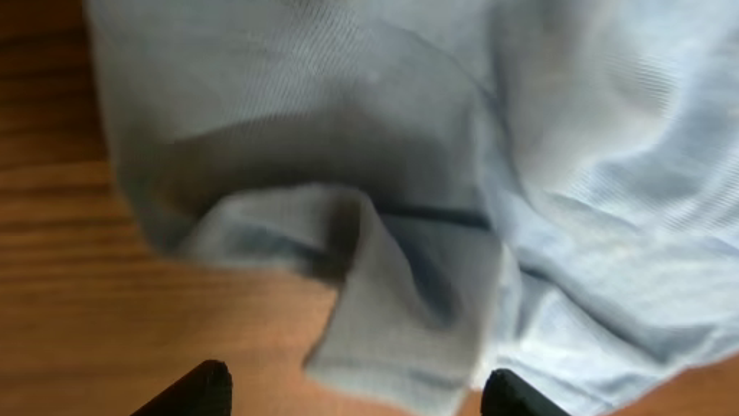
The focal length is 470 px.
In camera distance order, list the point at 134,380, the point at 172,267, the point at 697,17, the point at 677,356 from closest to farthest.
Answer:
the point at 697,17, the point at 172,267, the point at 134,380, the point at 677,356

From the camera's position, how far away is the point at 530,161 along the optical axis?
0.10 meters

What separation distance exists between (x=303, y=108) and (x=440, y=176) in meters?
0.04

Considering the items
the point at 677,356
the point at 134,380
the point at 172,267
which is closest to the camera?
the point at 172,267

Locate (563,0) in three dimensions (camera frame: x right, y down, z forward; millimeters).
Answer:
(35, -37, 84)

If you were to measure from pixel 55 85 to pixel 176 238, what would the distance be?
1.42 inches

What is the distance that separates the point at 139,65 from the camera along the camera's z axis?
82 millimetres

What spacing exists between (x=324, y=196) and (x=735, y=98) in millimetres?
92

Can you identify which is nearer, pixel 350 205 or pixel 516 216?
pixel 350 205

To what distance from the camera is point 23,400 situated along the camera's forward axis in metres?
0.15

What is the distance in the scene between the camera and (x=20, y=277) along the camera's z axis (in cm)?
11.2

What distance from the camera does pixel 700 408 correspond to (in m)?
0.23

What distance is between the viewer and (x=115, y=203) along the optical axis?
102 mm

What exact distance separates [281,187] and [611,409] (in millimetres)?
183

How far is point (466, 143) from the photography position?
4.03 inches

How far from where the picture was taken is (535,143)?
0.10 meters

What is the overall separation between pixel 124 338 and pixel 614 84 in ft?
0.47

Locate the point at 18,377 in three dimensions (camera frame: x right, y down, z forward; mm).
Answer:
(-109, 53, 140)

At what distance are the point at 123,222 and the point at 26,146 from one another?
2.4 centimetres

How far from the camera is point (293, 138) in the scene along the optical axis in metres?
0.10

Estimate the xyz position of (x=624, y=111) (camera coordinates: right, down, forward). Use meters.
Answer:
(0.055, -0.021, 0.101)

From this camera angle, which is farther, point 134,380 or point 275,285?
point 134,380
